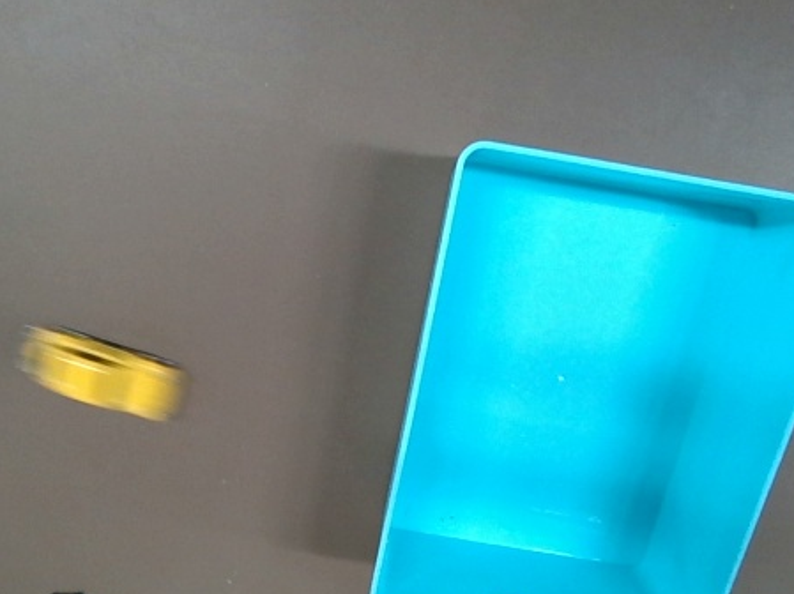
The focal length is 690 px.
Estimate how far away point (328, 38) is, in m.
0.47
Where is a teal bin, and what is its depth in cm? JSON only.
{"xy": [628, 326], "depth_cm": 51.2}
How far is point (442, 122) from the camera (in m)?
0.48
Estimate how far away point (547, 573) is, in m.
0.53
